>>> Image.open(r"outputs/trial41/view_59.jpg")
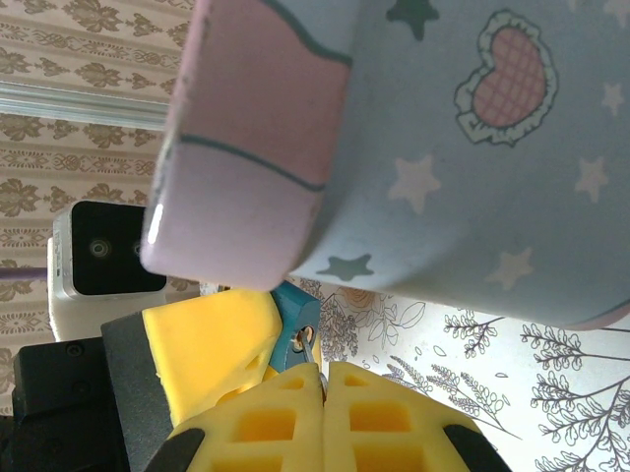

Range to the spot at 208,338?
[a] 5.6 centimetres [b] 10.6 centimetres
b

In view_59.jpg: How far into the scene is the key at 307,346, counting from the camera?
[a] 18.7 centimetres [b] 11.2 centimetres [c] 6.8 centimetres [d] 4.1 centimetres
b

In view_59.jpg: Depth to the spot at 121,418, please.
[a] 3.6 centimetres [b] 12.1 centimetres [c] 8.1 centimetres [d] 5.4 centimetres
b

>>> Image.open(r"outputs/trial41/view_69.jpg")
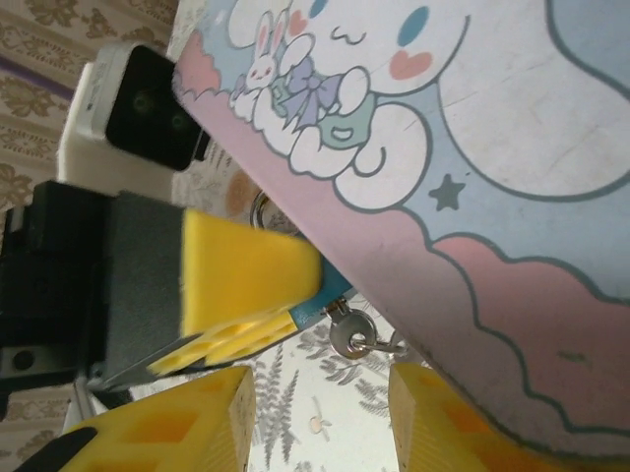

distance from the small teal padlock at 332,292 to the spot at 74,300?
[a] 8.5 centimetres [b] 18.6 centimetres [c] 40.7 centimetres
a

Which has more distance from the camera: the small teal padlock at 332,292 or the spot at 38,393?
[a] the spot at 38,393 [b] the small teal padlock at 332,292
a

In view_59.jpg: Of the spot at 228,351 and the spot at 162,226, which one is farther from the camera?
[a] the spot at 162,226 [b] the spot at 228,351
b

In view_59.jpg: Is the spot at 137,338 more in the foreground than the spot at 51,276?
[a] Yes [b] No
a

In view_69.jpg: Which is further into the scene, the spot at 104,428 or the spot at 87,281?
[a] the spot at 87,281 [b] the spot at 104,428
a

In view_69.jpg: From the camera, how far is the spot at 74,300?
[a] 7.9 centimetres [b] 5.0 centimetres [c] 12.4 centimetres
c

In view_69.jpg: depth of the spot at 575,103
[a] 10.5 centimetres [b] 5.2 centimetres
b

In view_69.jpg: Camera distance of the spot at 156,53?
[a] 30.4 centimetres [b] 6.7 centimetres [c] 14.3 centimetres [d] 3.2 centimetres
c

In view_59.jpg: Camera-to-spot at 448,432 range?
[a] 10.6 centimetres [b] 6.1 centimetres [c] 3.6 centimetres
b

